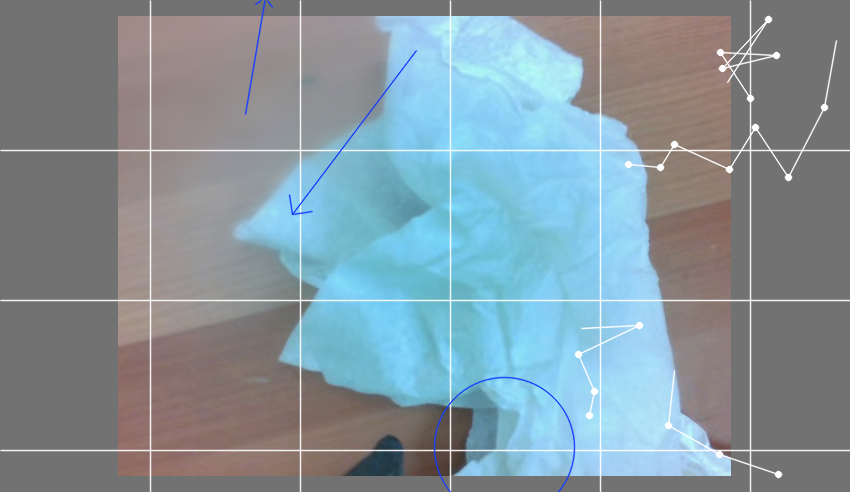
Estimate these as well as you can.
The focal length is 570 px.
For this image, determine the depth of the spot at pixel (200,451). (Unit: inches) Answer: About 6.9 in from the camera.
